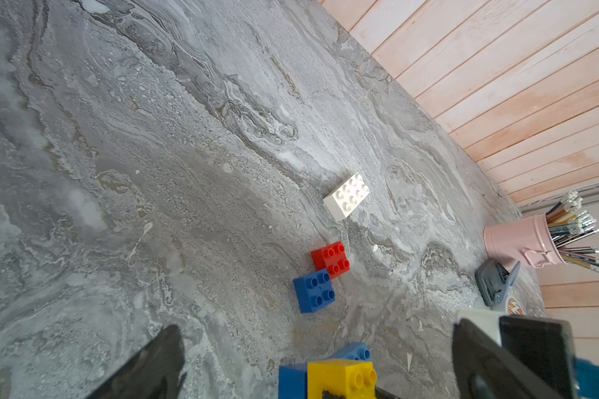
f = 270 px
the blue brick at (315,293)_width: 3.5 centimetres.
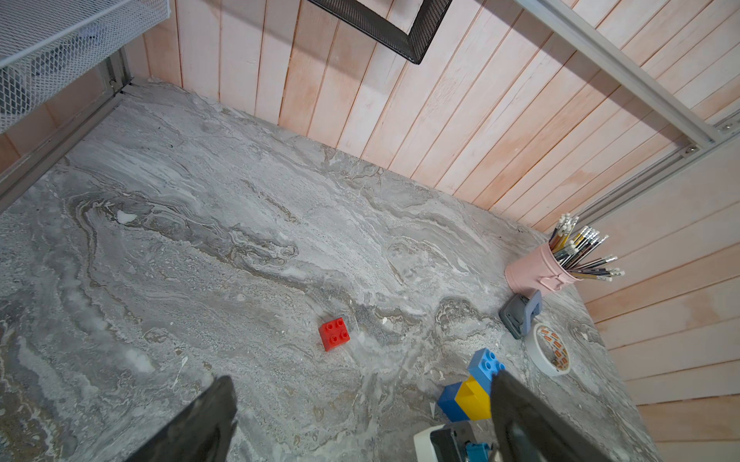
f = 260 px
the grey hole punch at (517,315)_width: 6.1 centimetres.
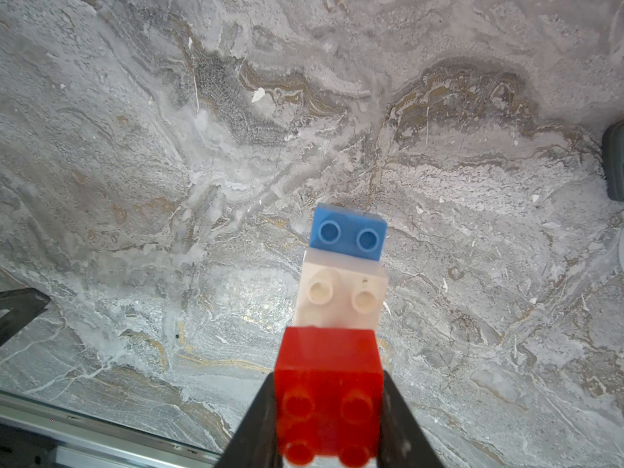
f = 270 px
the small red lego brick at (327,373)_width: 3.1 centimetres.
